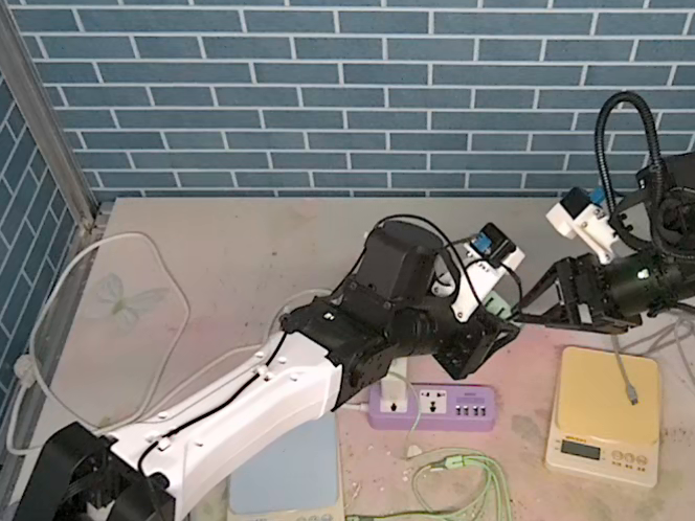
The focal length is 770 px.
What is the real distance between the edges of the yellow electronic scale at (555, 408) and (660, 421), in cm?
13.2
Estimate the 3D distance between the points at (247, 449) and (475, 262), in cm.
28.6
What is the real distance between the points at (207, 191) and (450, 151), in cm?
38.8
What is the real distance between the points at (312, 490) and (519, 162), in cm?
58.9
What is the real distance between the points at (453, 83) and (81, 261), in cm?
62.6
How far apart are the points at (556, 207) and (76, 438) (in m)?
0.507
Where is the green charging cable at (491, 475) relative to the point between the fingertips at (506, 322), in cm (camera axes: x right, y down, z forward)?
-0.8, 19.1, 9.6
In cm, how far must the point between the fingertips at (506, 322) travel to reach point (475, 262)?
13.4
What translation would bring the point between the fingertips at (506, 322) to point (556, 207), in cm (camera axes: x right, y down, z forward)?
4.8, -12.2, -3.8
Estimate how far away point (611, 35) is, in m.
1.033
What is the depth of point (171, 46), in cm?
104.7
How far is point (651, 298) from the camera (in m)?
0.724
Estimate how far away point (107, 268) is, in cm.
116.7
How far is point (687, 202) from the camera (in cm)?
68.5
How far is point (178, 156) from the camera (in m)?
1.199
